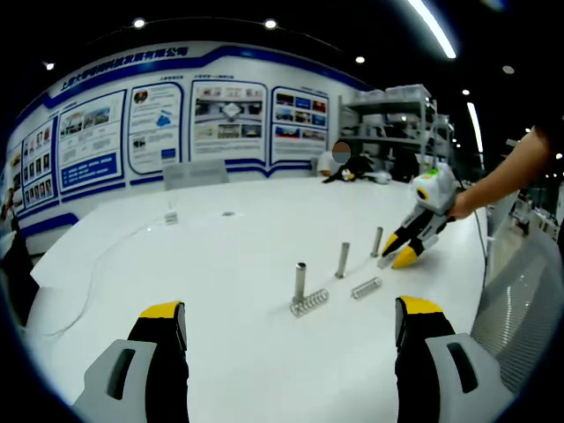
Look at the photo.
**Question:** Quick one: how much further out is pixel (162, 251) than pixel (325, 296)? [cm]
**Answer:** 9 centimeters

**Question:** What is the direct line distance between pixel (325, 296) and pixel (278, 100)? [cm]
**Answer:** 251 centimeters

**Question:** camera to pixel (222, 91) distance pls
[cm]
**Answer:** 176 centimeters

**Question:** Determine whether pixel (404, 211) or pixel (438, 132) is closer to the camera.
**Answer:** pixel (404, 211)

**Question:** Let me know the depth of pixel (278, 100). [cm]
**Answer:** 212 centimeters

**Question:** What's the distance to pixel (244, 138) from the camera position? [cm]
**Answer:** 210 centimeters

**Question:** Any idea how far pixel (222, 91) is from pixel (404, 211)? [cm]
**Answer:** 221 centimeters

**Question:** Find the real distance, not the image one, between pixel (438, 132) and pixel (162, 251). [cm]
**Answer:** 358 centimeters

